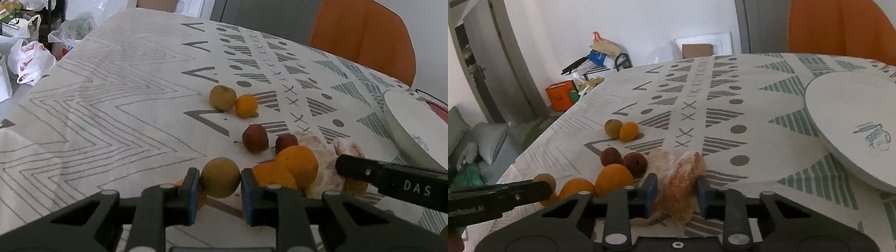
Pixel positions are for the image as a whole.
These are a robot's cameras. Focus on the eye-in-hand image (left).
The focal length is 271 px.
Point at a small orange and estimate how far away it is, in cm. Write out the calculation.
Position in the image: (247, 105)
Edges: (246, 94), (246, 118)
Apparent size = 118 - 94 = 24 px
Real size ≈ 2.5 cm
Depth = focal length · real size / apparent size = 271 · 2.5 / 24 = 28.2 cm
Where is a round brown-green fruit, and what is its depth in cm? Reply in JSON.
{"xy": [221, 177], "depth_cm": 14.4}
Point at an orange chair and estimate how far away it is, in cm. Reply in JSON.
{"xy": [362, 39], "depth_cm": 82.4}
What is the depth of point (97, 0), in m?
1.39
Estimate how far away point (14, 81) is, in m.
1.17
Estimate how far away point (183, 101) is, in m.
0.27
